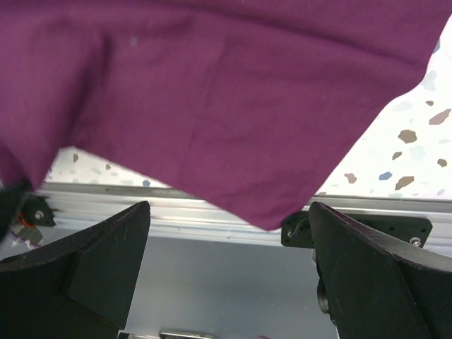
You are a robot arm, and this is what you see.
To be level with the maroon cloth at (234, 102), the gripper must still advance 0.186 meters.
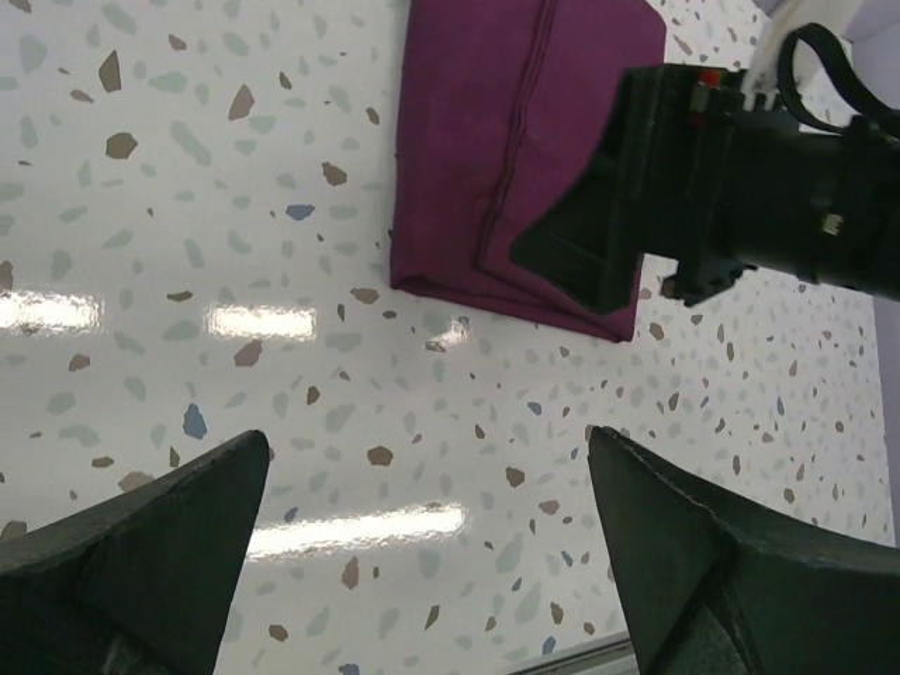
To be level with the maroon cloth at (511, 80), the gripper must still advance 0.367 meters.
